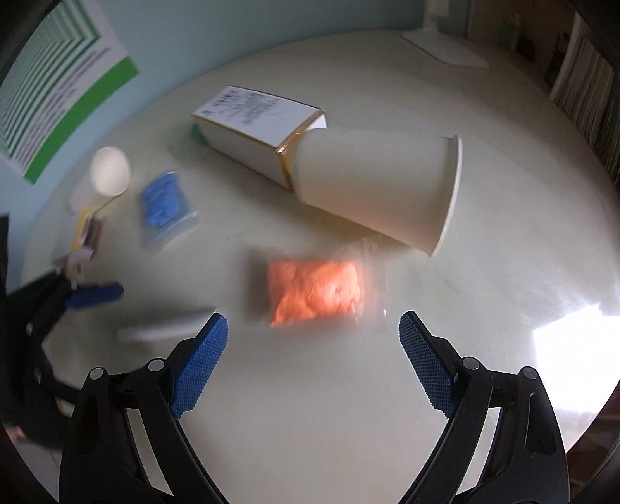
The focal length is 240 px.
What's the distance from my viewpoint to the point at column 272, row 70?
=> ~260 mm
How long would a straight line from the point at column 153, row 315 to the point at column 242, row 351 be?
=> ~90 mm
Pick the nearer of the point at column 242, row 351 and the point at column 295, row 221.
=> the point at column 242, row 351
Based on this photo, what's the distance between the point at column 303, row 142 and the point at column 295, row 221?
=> ~59 mm
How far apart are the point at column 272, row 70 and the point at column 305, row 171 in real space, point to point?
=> ~255 mm
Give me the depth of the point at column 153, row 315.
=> ~162 mm
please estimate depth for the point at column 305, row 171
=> ~130 mm
